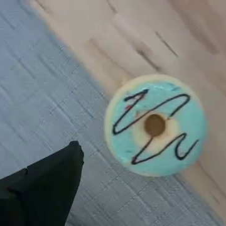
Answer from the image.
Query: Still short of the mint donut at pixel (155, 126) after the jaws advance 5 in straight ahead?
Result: Nope
